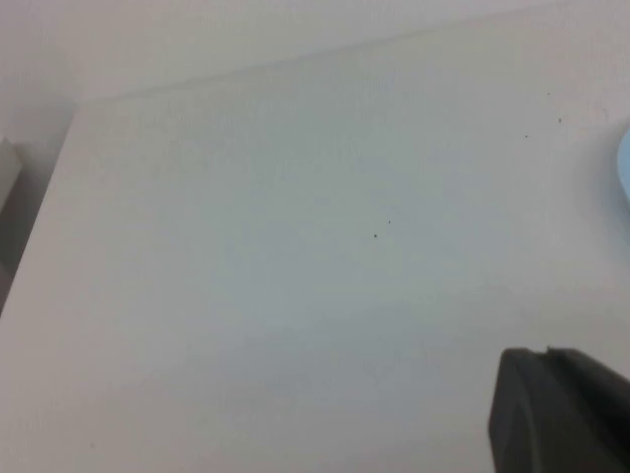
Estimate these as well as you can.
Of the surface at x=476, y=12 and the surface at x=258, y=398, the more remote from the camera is the surface at x=476, y=12.
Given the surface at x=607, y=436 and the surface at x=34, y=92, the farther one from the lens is the surface at x=34, y=92.
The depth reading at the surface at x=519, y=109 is 43.9 cm.
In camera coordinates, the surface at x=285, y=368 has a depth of 30.3 cm.
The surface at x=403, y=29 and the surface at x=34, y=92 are 35.3 cm apart.
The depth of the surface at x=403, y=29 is 57.6 cm.
